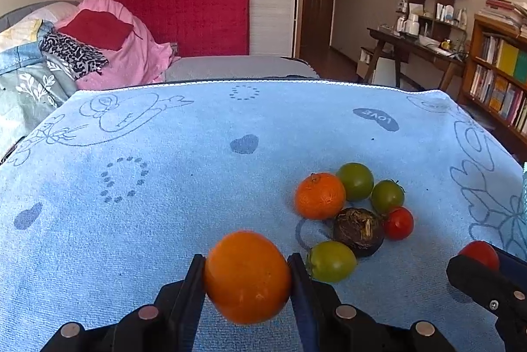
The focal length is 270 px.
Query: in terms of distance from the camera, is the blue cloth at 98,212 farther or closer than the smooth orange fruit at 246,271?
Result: farther
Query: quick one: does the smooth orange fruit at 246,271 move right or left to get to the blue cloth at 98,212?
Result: left
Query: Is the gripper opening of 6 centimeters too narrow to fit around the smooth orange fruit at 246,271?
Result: No
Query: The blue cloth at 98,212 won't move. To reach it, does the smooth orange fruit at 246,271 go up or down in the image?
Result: up
